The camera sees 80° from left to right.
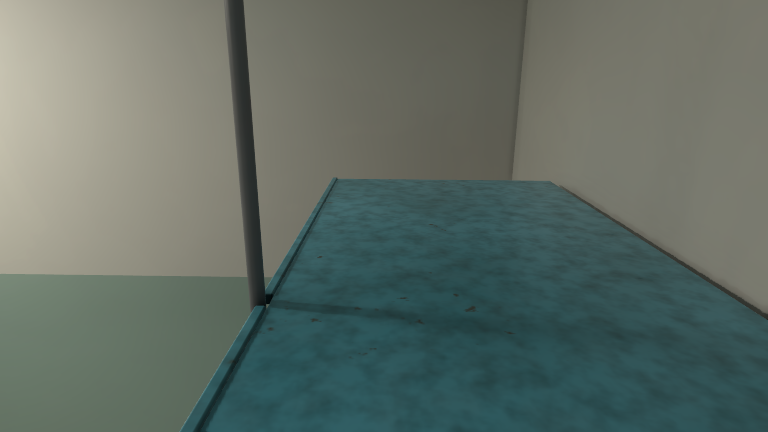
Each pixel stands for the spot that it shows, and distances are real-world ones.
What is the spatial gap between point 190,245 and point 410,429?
5.649 feet

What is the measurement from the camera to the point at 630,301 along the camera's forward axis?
0.574 metres

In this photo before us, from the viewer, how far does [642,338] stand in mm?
491

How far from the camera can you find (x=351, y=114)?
171.4 cm

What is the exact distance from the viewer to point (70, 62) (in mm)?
1678

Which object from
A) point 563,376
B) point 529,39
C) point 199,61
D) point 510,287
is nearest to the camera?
point 563,376

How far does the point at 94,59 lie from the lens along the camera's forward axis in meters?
1.673

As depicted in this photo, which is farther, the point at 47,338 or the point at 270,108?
the point at 47,338

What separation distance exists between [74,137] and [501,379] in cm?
191.8

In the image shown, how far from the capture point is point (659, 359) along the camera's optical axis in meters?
0.454

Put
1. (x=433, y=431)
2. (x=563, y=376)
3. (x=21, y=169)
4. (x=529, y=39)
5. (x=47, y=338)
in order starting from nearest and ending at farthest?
(x=433, y=431), (x=563, y=376), (x=529, y=39), (x=21, y=169), (x=47, y=338)

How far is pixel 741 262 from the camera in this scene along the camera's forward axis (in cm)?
61.2

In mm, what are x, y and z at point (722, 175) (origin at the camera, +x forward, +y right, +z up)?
(649, 481, 58)

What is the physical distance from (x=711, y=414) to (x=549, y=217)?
22.53 inches

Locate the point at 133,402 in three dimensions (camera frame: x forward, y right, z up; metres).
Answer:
(2.102, -1.155, -0.860)

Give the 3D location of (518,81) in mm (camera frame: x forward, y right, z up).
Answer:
(1671, 493, 493)

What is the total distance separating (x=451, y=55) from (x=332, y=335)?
1.389m

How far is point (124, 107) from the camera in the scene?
1721 millimetres

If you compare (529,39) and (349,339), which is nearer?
(349,339)

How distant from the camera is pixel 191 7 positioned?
1.618 meters

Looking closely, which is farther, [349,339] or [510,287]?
[510,287]

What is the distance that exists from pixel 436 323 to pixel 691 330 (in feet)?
0.928

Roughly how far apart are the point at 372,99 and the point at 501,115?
48.6 cm
